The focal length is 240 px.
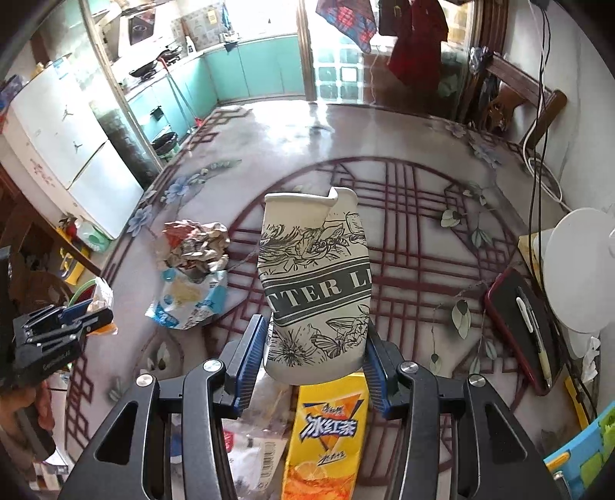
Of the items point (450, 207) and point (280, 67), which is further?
point (280, 67)

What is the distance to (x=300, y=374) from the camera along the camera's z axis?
0.275 ft

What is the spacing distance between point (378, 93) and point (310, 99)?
30.9cm

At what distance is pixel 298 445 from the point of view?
141 millimetres

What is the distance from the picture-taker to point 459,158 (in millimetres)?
335

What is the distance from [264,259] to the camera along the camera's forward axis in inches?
3.72

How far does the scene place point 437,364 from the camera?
192mm

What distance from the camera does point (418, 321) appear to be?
21.7 centimetres

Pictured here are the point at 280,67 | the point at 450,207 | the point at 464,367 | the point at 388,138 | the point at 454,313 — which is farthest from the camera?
the point at 280,67

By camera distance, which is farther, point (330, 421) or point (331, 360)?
point (330, 421)

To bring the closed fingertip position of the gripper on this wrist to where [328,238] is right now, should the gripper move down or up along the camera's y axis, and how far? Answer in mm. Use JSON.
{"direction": "up", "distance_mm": 45}

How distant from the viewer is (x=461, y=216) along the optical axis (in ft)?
0.897

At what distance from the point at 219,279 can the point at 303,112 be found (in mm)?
408

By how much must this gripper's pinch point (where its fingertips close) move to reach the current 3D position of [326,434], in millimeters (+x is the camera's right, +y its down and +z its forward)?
(13, 96, 15)

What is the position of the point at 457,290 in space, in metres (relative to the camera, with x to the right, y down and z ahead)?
(0.167, 0.035, 0.226)

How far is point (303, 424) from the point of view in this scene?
0.150 m

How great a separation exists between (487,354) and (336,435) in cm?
17.9

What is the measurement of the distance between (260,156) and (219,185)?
8.6 centimetres

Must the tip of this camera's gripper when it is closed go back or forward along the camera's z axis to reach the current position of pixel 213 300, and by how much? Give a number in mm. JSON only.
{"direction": "forward", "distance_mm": 98}

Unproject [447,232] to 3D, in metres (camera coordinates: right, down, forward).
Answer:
(0.178, -0.034, 0.264)

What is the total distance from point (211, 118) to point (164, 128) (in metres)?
1.736

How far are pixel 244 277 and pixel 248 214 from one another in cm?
9.4

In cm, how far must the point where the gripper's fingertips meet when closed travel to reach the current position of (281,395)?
11.1

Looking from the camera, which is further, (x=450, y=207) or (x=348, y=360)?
(x=450, y=207)

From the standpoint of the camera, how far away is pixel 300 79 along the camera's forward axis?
1914mm

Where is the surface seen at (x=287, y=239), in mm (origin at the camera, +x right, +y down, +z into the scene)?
(-9, -8, 99)

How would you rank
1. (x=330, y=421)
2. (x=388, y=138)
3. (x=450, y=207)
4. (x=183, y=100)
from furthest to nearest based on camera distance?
(x=183, y=100)
(x=388, y=138)
(x=450, y=207)
(x=330, y=421)
